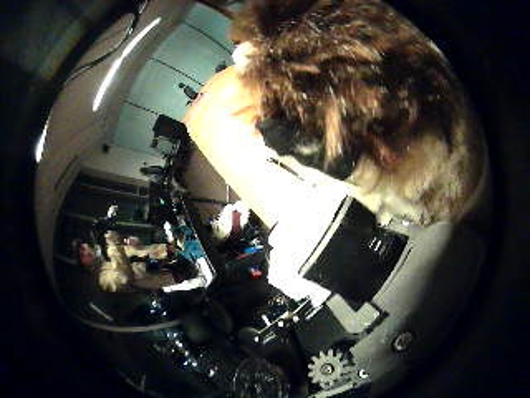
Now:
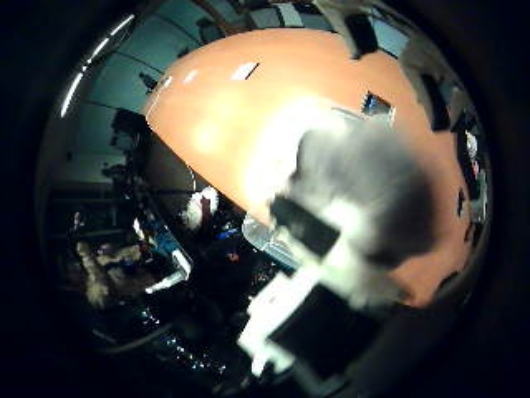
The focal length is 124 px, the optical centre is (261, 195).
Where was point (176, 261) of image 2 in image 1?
[199, 268]
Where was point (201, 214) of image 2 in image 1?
[231, 225]
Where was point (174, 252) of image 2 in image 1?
[199, 260]
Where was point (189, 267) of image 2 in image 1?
[210, 276]
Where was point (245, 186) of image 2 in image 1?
[278, 209]
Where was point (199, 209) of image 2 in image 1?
[230, 220]
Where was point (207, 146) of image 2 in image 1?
[244, 165]
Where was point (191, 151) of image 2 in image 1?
[228, 167]
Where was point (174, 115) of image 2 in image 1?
[214, 129]
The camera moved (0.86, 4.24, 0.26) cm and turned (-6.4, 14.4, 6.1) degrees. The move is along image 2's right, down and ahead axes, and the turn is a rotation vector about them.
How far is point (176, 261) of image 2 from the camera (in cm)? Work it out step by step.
Match in image 1: (199, 268)
Lens distortion: too large to triangulate
Depth by eye ≈ 62.4 cm
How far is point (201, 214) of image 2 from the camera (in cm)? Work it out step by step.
Match in image 1: (231, 225)
Lens distortion: small
Without the rotation = (231, 225) rotated by (6.4, -14.4, -6.1) degrees = (199, 218)
Shift in y = 218 - 214 = 4 px, too small to triangulate
Depth by eye ≈ 119.4 cm
